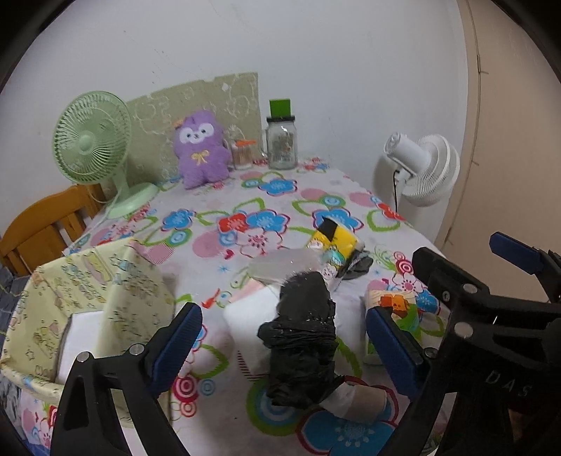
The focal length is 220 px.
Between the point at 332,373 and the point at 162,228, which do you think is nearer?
the point at 332,373

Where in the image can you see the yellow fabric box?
(91, 298)

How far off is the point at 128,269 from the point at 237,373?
0.422 ft

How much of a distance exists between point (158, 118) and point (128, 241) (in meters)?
0.525

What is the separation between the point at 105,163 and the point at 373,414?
582mm

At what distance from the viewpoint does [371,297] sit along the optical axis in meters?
0.191

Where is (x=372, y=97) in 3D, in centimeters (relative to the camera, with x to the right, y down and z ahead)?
(32.5, -53.2, 59.3)

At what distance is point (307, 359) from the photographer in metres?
0.124

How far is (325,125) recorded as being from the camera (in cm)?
62.8

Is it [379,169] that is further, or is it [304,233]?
[379,169]

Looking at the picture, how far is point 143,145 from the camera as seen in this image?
499mm

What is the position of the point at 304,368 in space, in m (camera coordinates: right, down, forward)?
(0.014, 0.077, 0.120)

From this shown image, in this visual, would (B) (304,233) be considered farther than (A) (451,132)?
No

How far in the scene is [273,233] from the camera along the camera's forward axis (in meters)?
0.323

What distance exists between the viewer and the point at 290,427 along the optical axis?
4.90 inches

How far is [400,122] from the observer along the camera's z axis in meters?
0.674

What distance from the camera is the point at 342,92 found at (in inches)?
22.22

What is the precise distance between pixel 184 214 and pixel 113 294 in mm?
302
